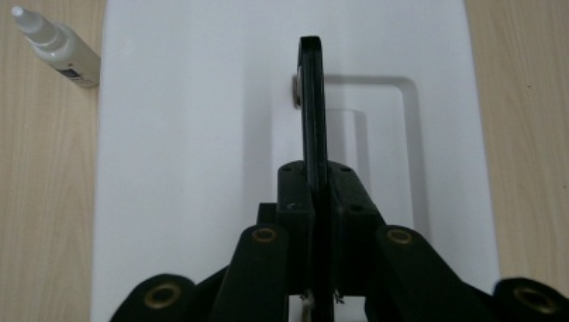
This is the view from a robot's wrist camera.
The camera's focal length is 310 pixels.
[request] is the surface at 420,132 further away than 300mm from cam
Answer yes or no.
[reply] No
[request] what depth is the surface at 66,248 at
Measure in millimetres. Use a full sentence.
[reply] From where the picture was taken, the surface at 66,248 is about 247mm away.
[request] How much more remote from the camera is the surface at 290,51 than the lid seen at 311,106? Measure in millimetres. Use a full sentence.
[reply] Taking the lid seen at 311,106 as the reference, the surface at 290,51 is farther away by 40mm.
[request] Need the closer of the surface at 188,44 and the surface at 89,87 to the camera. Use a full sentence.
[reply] Of the surface at 188,44 and the surface at 89,87, the one in front from the camera's view is the surface at 188,44.
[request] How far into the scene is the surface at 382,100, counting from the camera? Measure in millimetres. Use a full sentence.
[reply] From the look of it, the surface at 382,100 is 129mm from the camera.
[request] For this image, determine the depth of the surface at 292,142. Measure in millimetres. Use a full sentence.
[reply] The distance between the lens and the surface at 292,142 is 116mm.
